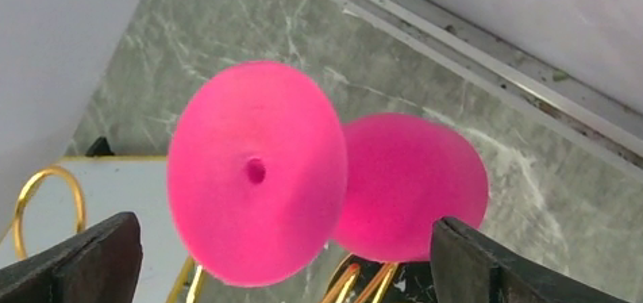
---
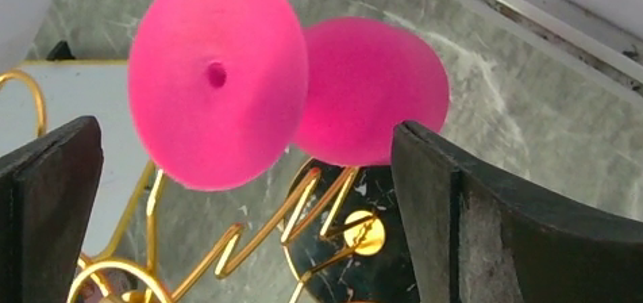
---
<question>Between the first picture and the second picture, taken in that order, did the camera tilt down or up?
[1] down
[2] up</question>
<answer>1</answer>
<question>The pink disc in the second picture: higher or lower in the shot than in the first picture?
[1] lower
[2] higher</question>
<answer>2</answer>
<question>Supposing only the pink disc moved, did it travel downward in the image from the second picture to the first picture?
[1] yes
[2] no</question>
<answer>1</answer>
